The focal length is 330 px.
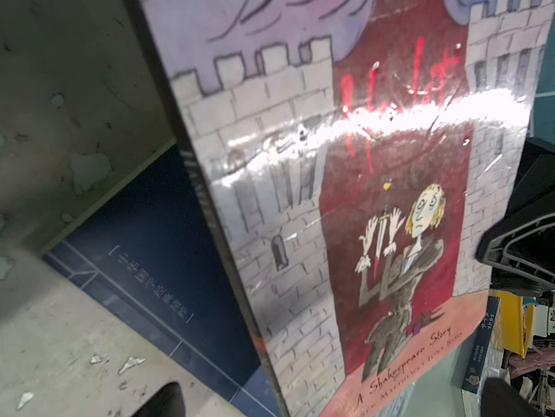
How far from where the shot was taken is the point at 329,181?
8.4 cm

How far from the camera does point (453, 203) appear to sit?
4.56 inches

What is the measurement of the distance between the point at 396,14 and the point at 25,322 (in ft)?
0.500

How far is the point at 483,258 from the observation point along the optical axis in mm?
137

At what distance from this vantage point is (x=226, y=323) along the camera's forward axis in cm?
17.9

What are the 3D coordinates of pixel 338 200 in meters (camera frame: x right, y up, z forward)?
(0.017, 0.002, 0.088)

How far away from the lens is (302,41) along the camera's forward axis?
6.6cm

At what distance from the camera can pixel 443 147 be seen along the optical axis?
0.327ft

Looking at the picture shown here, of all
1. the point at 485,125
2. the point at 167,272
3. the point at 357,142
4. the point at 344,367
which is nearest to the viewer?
the point at 357,142

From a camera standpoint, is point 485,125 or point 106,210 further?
point 106,210

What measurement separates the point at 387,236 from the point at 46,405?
0.139 m

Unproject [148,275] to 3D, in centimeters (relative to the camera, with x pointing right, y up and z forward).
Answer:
(-5.3, -2.7, 15.2)

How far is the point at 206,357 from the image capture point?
0.174 metres

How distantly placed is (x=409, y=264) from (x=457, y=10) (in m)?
0.080

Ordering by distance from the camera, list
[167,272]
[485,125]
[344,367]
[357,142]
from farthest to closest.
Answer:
[167,272] > [344,367] > [485,125] > [357,142]

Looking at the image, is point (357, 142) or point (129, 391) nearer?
point (357, 142)

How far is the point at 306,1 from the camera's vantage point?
63mm

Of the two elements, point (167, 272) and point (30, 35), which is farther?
point (167, 272)

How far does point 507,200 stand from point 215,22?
0.462ft

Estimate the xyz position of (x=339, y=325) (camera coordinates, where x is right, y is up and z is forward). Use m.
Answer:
(0.022, -0.038, 0.112)

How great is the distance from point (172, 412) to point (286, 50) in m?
0.084

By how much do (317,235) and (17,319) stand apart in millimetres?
112

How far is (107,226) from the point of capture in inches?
5.51
